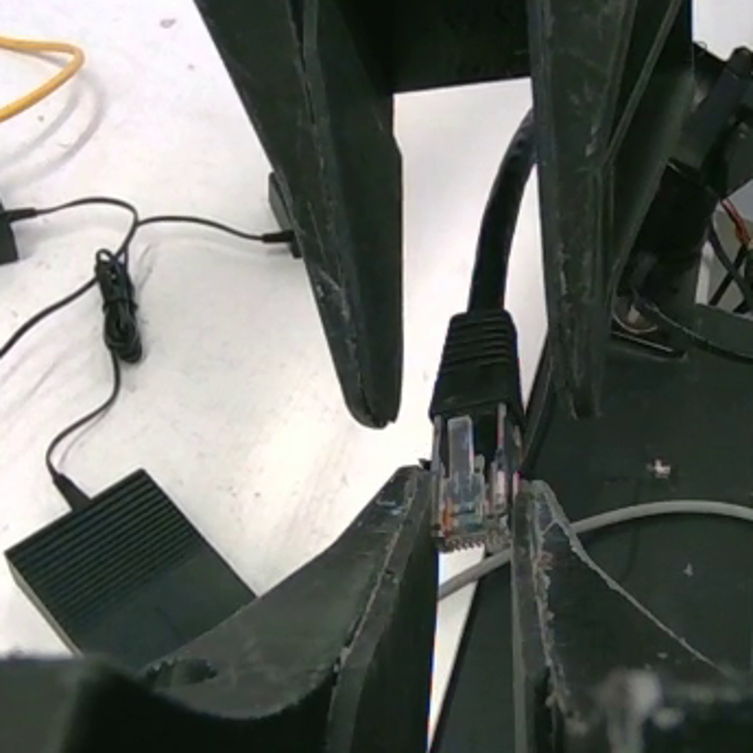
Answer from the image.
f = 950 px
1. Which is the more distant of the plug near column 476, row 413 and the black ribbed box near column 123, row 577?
the black ribbed box
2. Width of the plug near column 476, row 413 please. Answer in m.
about 0.013 m
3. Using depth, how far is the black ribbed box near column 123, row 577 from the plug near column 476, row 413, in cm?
about 29.6 cm
